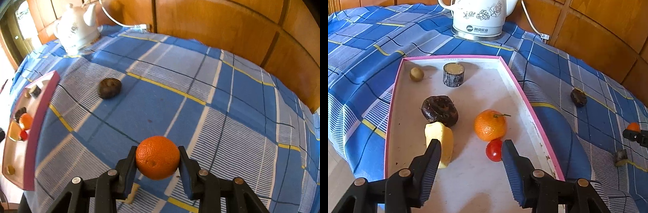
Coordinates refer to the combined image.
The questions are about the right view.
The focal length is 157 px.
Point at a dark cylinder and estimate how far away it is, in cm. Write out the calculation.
Location: (453, 74)
Edges: (443, 74), (464, 75)
Size in the image = sqrt((464 - 443)^2 + (75 - 74)^2) = 21 px
Physical size: about 3.3 cm
Depth = focal length * physical size / size in the image = 157 * 3.3 / 21 = 24.7 cm
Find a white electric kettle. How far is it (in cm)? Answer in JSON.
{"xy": [479, 8], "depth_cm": 33.7}
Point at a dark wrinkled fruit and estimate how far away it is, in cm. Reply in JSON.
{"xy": [440, 109], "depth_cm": 18.8}
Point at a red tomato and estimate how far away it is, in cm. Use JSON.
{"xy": [494, 150], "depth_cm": 16.7}
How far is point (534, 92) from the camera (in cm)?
25.3
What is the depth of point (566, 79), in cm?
34.5
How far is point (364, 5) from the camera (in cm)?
69.0
